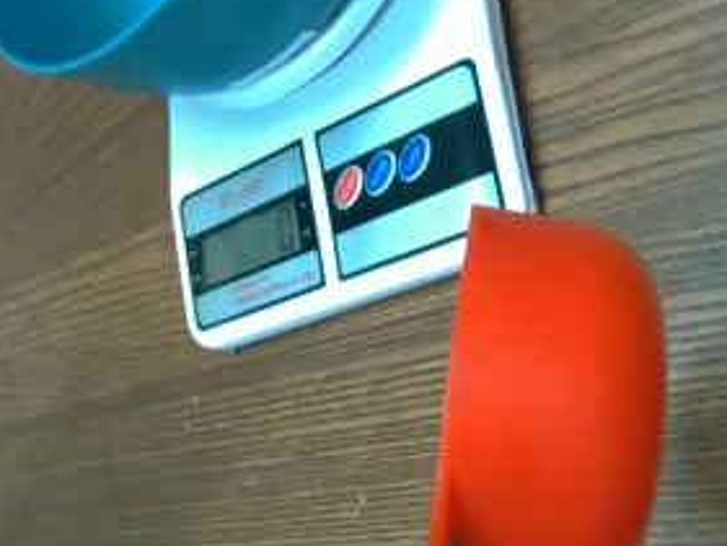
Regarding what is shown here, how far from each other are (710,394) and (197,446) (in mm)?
208

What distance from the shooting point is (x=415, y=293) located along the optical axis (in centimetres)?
29.2

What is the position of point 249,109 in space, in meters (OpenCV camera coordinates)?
(-0.042, -0.061, 0.331)

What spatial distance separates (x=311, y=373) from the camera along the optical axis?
1.032ft

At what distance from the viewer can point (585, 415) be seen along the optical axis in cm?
10.6

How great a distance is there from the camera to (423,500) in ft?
0.887

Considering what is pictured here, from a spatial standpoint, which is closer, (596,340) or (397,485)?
(596,340)

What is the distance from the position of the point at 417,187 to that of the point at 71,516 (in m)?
0.235

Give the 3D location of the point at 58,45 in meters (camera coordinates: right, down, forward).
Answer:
(-0.106, -0.079, 0.312)

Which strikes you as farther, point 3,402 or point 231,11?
point 3,402

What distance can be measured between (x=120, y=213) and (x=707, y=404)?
29.3cm

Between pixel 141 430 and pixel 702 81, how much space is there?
0.265 metres

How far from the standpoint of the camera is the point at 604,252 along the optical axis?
0.404 ft

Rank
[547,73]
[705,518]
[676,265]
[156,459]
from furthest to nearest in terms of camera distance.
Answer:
[156,459] > [547,73] > [676,265] > [705,518]

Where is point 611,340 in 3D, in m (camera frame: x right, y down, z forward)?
(0.034, 0.009, 0.111)

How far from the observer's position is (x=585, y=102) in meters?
0.265

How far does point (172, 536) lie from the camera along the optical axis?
1.130ft

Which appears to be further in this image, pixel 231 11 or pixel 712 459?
pixel 231 11

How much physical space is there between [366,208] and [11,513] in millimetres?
259

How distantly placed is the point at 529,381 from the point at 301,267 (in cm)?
20.5

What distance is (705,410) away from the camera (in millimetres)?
219

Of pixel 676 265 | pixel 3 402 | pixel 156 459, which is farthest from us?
pixel 3 402

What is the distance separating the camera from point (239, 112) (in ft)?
1.098
